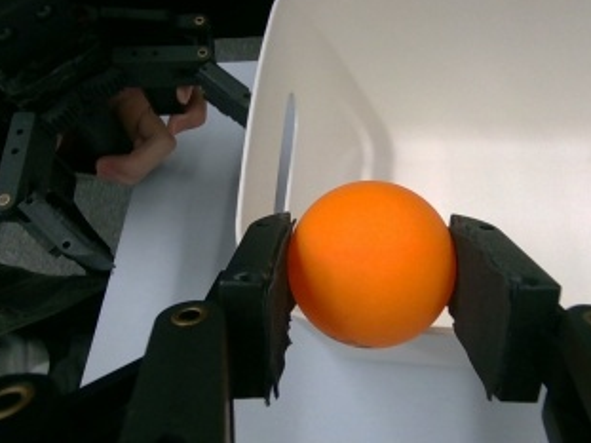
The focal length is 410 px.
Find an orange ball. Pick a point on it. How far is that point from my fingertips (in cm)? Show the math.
Where the fingertips would meet: at (360, 238), depth ~ 11.2 cm
Orange ball: at (371, 267), depth ~ 8.2 cm
Forward = object depth - fingertip depth = 8.2 - 11.2 = -3.0 cm
Right of the fingertips ~ 0.0 cm
Down from the fingertips ~ 0.4 cm
Total distance = sqrt(forward**2 + right**2 + down**2) = sqrt((-3.0)**2 + 0.0**2 + 0.4**2) = 3.0 cm
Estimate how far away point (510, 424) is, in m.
0.240
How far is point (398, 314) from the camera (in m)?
0.083
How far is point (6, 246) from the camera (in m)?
1.119
